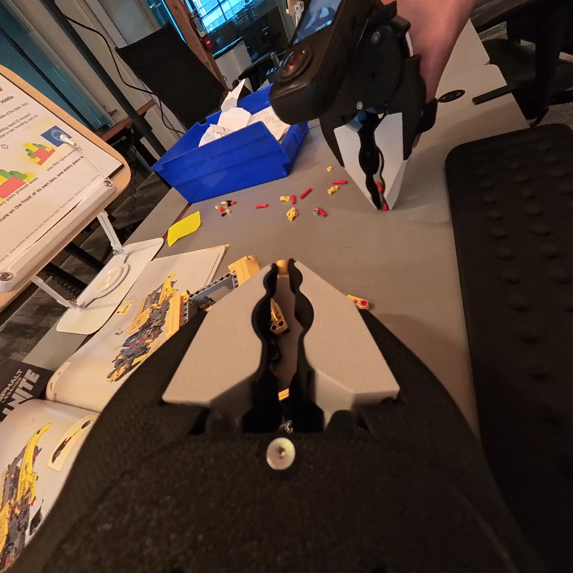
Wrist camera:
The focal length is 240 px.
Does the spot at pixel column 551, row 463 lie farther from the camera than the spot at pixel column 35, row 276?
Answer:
No
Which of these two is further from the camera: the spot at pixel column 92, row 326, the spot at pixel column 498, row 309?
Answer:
The spot at pixel column 92, row 326
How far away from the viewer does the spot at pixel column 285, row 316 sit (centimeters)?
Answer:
25.4 centimetres
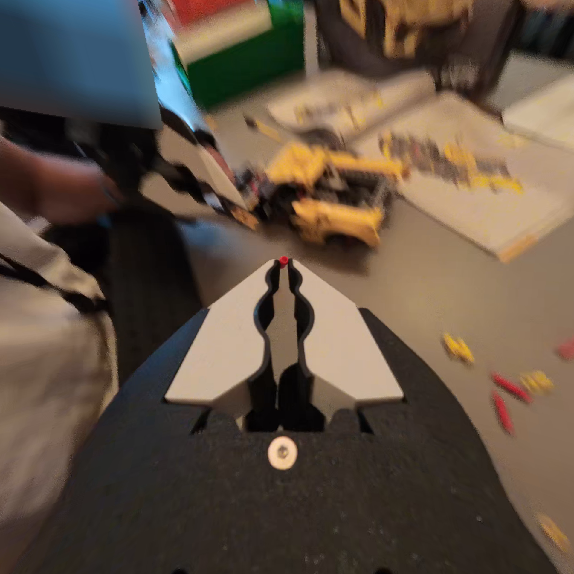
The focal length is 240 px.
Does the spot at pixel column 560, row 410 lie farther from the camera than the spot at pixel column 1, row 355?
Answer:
No
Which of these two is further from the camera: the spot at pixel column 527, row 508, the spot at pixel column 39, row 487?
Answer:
The spot at pixel column 39, row 487
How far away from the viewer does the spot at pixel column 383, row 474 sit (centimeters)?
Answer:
4.6 centimetres
